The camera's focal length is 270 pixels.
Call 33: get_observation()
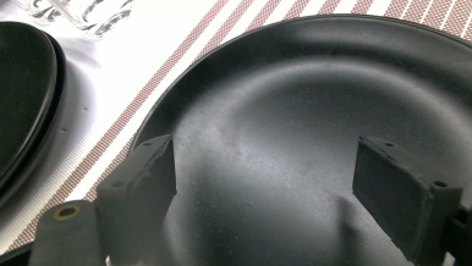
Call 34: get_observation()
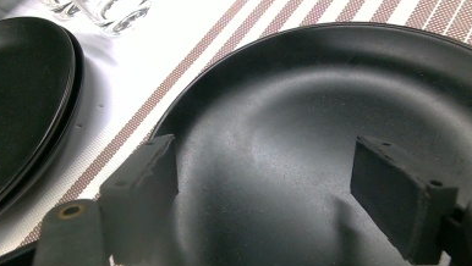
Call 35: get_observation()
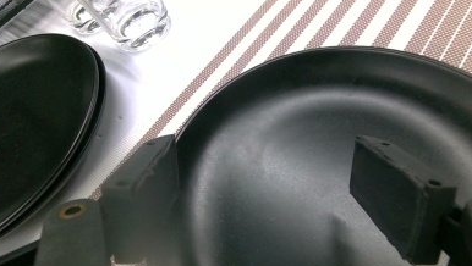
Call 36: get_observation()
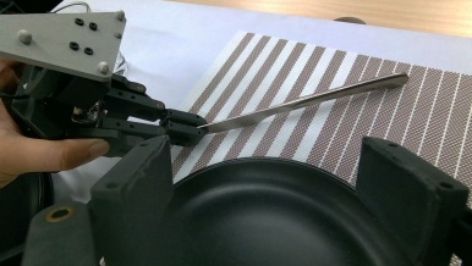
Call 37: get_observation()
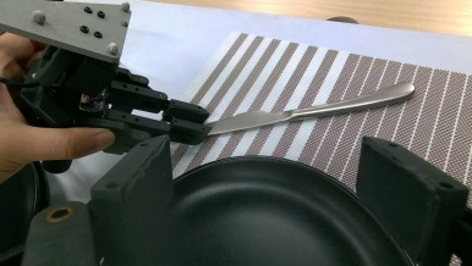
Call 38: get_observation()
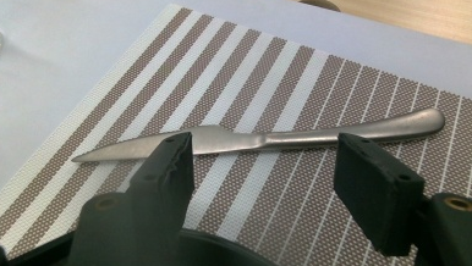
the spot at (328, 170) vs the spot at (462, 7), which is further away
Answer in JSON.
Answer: {"estimate": "spot at (462, 7)"}
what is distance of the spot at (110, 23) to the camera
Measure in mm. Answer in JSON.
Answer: {"estimate_mm": 239}
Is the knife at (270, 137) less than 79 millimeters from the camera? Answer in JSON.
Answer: {"estimate": false}
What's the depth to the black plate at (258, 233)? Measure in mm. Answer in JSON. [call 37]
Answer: {"estimate_mm": 194}
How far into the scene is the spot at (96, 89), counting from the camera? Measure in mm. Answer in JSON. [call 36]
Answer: {"estimate_mm": 164}
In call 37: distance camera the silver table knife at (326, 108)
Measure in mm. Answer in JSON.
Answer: {"estimate_mm": 242}
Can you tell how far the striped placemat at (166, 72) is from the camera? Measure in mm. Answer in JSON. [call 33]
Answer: {"estimate_mm": 214}
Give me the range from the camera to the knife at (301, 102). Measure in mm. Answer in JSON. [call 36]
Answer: {"estimate_mm": 244}
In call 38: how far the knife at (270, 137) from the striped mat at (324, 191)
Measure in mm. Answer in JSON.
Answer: {"estimate_mm": 45}
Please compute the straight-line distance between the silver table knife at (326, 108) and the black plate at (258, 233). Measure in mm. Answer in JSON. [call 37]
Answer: {"estimate_mm": 127}
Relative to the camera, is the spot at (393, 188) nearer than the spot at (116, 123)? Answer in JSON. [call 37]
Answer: {"estimate": true}
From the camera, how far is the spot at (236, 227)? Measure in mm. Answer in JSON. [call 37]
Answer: {"estimate_mm": 200}
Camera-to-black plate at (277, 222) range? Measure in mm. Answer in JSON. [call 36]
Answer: {"estimate_mm": 195}
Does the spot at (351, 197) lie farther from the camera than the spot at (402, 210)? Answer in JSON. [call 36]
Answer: {"estimate": true}
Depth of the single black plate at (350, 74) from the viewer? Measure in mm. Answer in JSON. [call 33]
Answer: {"estimate_mm": 162}
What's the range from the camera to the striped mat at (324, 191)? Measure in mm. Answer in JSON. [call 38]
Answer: {"estimate_mm": 150}
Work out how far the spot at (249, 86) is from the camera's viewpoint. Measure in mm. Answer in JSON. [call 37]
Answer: {"estimate_mm": 285}
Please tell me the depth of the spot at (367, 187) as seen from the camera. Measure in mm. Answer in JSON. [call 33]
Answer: {"estimate_mm": 93}
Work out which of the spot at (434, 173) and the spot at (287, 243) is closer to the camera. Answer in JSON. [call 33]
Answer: {"estimate": "spot at (434, 173)"}
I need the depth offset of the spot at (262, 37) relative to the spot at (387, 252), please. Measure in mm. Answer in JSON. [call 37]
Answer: {"estimate_mm": 166}
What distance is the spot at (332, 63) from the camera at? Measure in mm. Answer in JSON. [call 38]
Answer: {"estimate_mm": 191}
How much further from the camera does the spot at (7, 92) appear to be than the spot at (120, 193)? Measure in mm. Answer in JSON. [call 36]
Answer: {"estimate_mm": 110}
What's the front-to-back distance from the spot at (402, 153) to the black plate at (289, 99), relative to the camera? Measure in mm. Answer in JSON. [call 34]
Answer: {"estimate_mm": 87}
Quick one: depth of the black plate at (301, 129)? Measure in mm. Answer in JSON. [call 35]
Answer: {"estimate_mm": 178}
